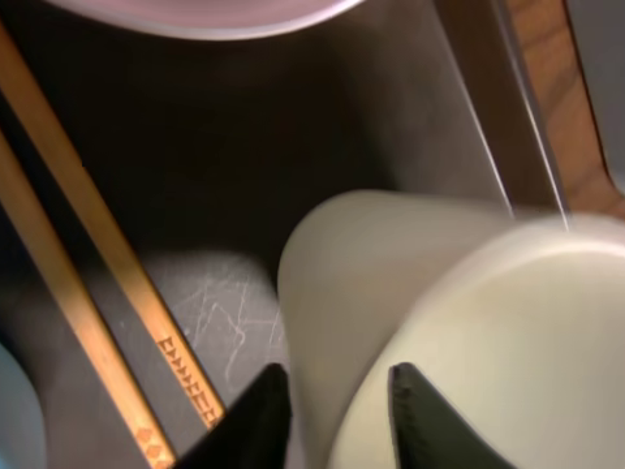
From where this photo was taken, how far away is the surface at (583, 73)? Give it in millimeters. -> The camera is 159 mm from the surface at (583, 73).
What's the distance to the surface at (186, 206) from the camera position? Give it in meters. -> The camera is 0.127 m from the surface at (186, 206).
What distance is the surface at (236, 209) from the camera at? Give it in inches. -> That's 5.2 in.
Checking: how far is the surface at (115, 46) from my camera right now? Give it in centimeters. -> 11.2 cm.
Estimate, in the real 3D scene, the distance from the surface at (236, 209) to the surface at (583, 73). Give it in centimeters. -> I get 14.4 cm.
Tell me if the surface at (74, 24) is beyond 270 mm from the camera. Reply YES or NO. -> NO.
